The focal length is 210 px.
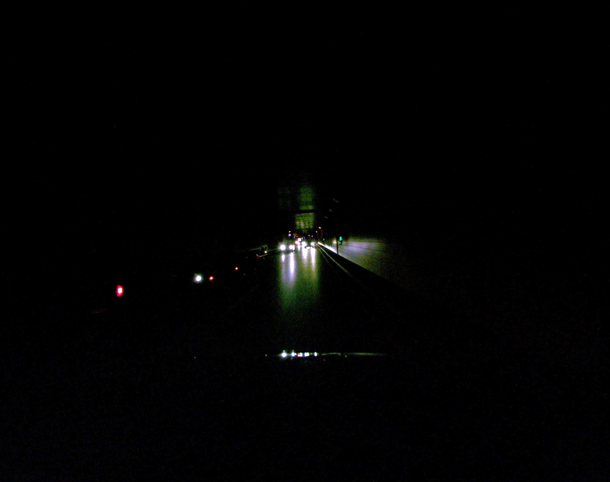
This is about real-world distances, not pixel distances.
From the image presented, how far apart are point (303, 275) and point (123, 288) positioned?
7853mm

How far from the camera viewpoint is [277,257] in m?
22.5

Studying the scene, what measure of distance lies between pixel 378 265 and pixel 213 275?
531 centimetres

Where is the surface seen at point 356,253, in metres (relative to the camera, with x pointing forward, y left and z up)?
(11.06, -2.61, -0.50)

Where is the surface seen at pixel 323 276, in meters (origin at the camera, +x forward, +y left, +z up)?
(9.62, -0.79, -1.50)

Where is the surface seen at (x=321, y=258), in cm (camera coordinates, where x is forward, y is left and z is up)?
(1891, -131, -130)

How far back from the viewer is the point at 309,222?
3653 centimetres

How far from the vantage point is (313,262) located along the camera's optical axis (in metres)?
15.5

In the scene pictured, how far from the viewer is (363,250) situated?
9515 millimetres

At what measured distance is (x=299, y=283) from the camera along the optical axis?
8.41 metres

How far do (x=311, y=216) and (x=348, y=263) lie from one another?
15.5m

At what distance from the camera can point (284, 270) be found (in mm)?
12086

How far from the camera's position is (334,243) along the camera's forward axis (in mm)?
21980

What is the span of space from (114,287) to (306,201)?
47.5 feet

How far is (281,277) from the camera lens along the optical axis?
1000 centimetres

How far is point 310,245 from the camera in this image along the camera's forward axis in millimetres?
43243
